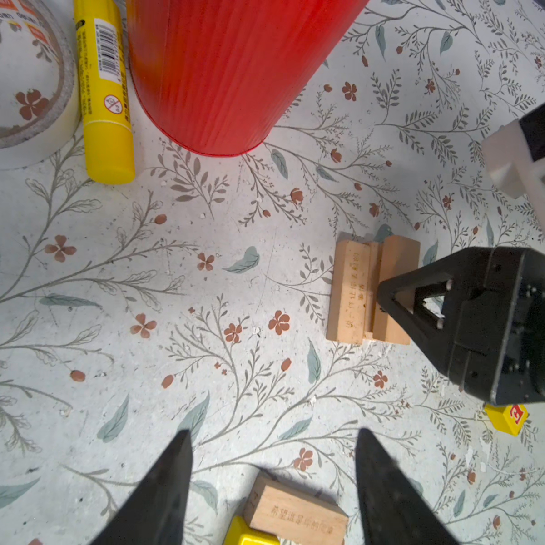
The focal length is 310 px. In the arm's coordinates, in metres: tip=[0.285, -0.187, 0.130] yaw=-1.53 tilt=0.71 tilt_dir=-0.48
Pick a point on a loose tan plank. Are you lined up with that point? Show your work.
Loose tan plank: pixel (296, 517)
Where the gripper would land if lowered vertically: (198, 379)
Gap right in the image: about 0.067 m
Gap up in the image: about -0.089 m
Image right, in the arm's axes = (cos(yaw), sin(yaw)) = (cos(-1.53), sin(-1.53)) = (0.041, -0.999)
Image up, in the arm's axes = (-sin(yaw), cos(yaw)) = (0.999, 0.041)
Move = gap right * image right + gap up * image up = 0.067 * (0.041, -0.999) + (-0.089) * (0.999, 0.041) = (-0.086, -0.071) m
Target = tip + move = (0.285, -0.187) + (-0.086, -0.071) = (0.199, -0.258) m
Distance to move = sqrt((-0.086)^2 + (-0.071)^2) = 0.112 m
Lined up (within 0.02 m)? 0.112 >= 0.02, so no
